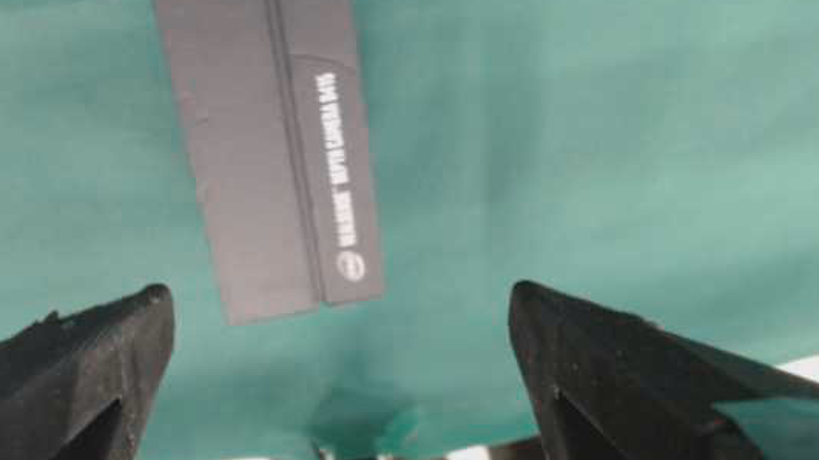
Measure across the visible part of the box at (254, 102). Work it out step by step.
Physical span: about 5.3 cm
Edge pixels: (180, 117), (360, 81)
Span in the image = sqrt((360 - 180)^2 + (117 - 81)^2) = 184 px
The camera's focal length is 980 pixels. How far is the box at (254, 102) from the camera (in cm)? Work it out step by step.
Distance from the camera = focal length * physical span / span in the image = 980 * 5.3 / 184 = 28.2 cm
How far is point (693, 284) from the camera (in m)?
0.469
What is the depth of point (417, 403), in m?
0.472
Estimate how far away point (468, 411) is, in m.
0.481
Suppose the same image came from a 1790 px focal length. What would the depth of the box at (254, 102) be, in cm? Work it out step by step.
Distance from the camera = focal length * physical span / span in the image = 1790 * 5.3 / 184 = 51.6 cm
